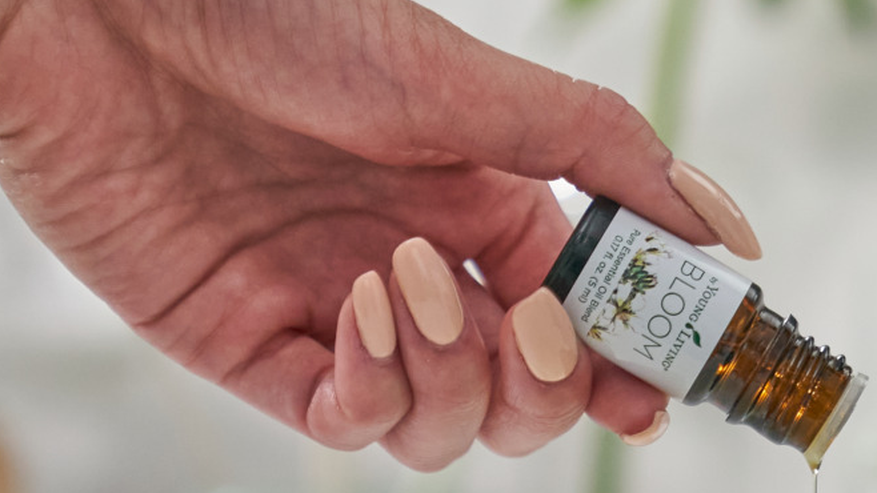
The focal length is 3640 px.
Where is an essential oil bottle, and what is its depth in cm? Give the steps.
Pixel: (700, 331)
Opposite edges: (567, 241), (843, 425)
Apparent size = sqrt((843 - 567)^2 + (425 - 241)^2) = 332 px
Physical size ≈ 5.9 cm
Distance from the camera = focal length * physical size / apparent size = 3640 * 5.9 / 332 = 64.7 cm
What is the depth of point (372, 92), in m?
0.687
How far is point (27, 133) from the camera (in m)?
0.710
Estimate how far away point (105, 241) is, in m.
0.733
